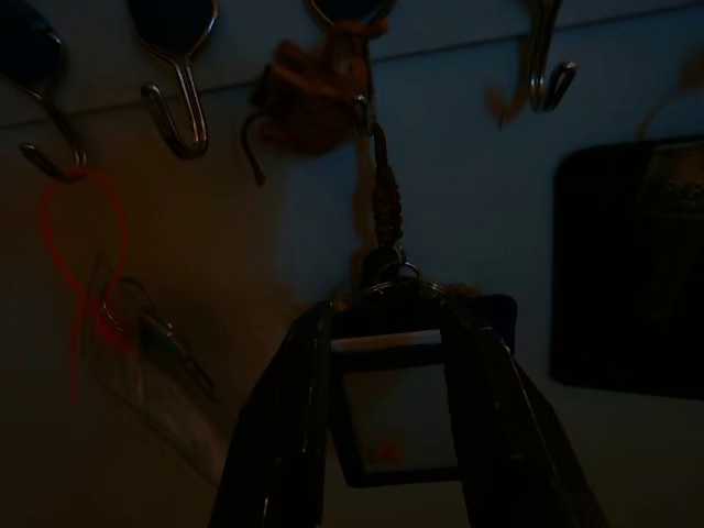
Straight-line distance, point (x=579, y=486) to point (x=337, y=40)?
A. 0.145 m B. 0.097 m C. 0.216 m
B
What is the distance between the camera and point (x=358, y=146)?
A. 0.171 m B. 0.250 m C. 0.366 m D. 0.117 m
D
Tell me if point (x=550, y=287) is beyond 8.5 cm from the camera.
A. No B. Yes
B
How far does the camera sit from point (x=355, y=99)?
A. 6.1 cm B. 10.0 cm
B
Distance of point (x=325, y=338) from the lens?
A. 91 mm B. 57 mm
A
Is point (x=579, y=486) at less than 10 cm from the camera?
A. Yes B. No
A
